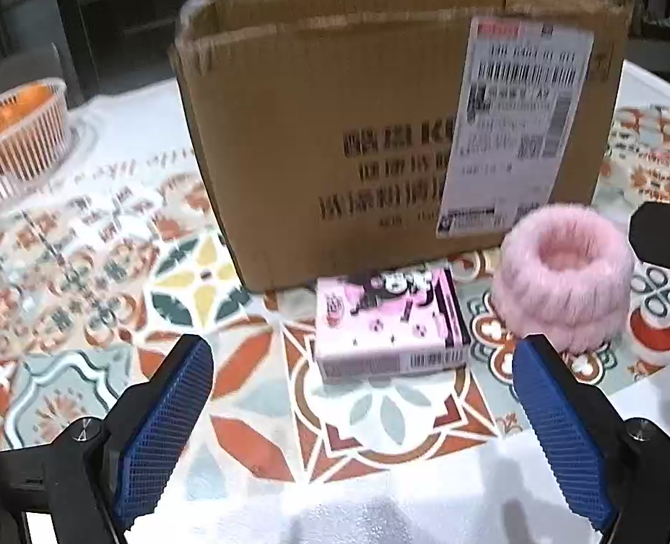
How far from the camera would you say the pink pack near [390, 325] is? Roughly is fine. 21 centimetres.
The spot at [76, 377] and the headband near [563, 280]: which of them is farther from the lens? The spot at [76, 377].
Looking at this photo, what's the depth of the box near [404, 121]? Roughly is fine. 20 centimetres.
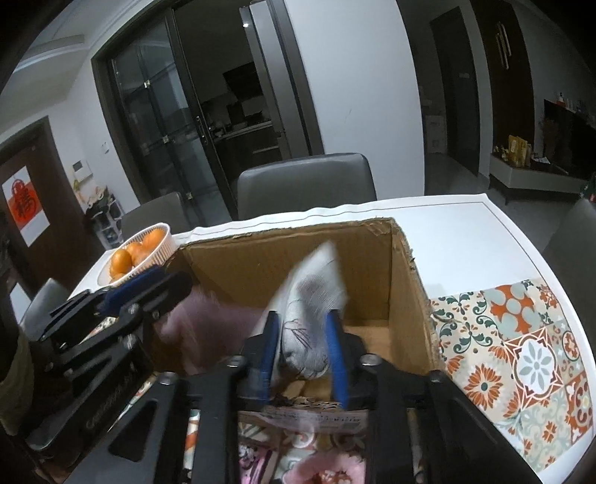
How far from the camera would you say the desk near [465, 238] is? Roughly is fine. 35 centimetres.
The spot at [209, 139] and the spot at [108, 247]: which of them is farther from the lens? The spot at [108, 247].
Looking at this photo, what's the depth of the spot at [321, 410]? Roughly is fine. 9 centimetres.
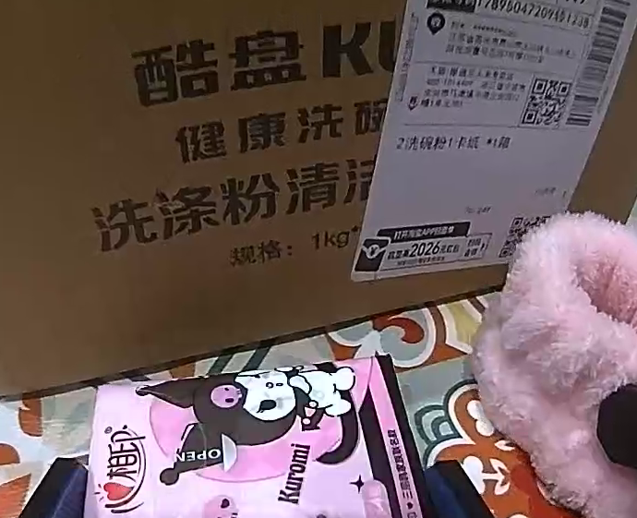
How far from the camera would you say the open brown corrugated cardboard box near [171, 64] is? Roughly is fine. 10 centimetres.
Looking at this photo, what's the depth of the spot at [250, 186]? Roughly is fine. 13 centimetres.
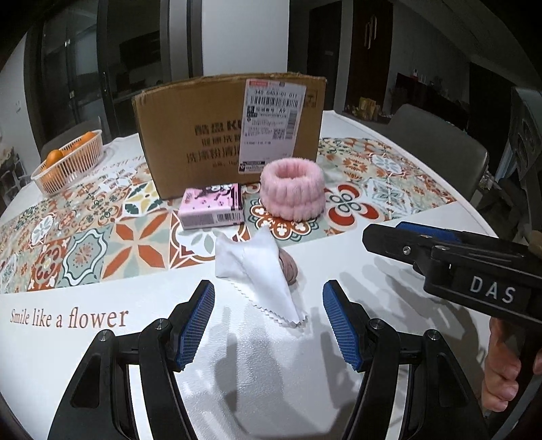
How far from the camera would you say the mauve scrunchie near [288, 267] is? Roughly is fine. 16 centimetres.
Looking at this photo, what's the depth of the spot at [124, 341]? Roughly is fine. 6 centimetres.
